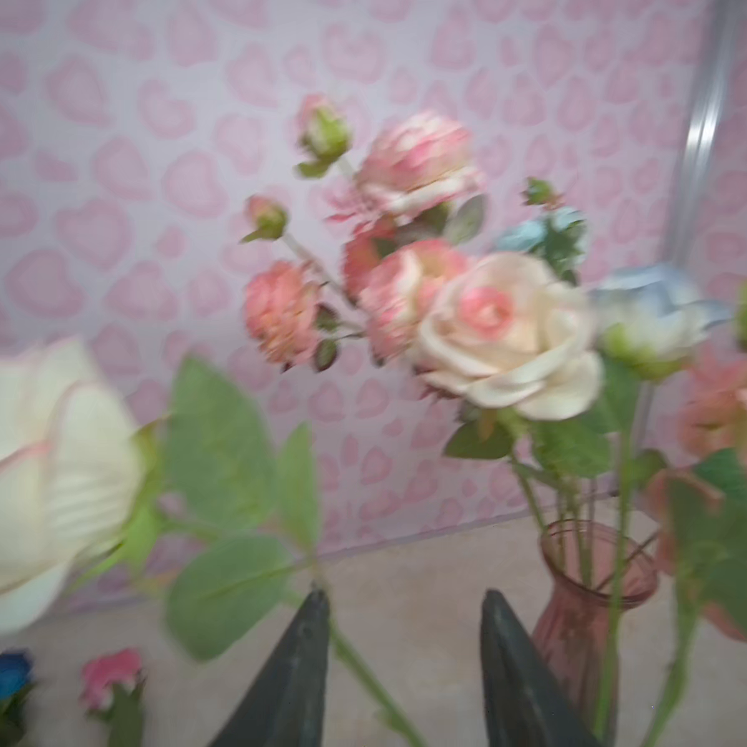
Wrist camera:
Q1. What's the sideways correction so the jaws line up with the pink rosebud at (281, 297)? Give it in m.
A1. left: 0.085 meters

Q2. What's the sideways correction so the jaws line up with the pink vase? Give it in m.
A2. right: 0.152 meters

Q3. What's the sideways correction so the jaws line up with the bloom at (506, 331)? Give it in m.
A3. right: 0.044 meters

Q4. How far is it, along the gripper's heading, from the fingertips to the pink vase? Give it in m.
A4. 0.176 meters

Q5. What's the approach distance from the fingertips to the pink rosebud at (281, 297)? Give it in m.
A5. 0.220 meters

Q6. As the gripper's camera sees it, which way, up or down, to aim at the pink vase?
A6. down

